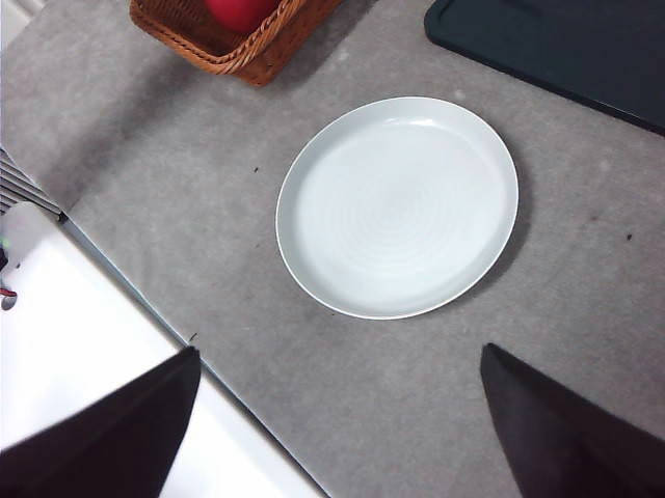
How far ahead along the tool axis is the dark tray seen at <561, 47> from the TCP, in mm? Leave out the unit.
295
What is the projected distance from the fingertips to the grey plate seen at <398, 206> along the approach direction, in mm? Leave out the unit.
248
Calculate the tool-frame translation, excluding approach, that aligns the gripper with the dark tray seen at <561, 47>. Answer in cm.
right 17.2, up 8.5
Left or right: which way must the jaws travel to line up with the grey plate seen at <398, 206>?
right
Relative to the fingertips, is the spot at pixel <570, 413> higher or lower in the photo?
lower
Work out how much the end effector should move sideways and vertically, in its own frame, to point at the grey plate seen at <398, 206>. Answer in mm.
right 45, down 30
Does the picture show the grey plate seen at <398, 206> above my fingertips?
yes
